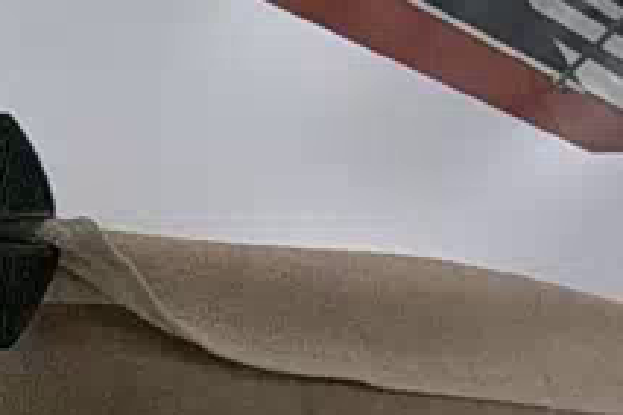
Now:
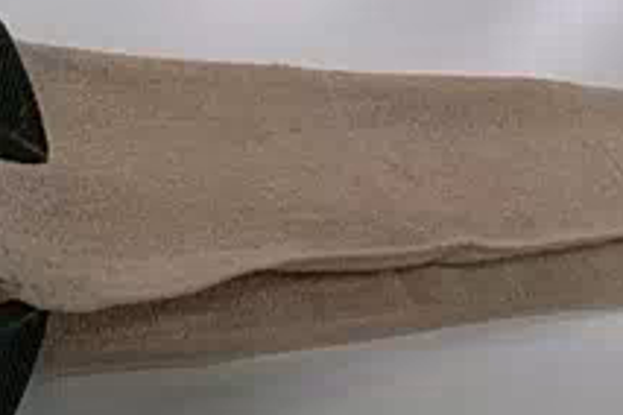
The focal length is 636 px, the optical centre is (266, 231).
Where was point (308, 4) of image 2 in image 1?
[314, 213]
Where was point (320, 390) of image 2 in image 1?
out of view
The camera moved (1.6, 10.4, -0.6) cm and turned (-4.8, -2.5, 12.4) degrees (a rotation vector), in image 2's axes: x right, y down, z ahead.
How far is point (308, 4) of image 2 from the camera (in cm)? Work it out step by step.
In image 1: (314, 213)
Lens distortion: small
With the camera's turn undone = (314, 213) rotated by (4.8, 2.5, -12.4) degrees = (331, 147)
Shift in y = 147 - 4 = 143 px
Pixels from centre = 147 - 231 = -84 px
Depth = (focal length * move down - pixels from centre * move ahead) / shift = (636 * 10.4 - (-84) * (-0.6)) / 143 = (6614.4 - 50.4) / 143 = 6564 / 143 = 45.9 cm
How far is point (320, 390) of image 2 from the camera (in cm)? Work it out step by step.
In image 1: out of view, so can't triangulate
Depth by eye ~ 25.2 cm
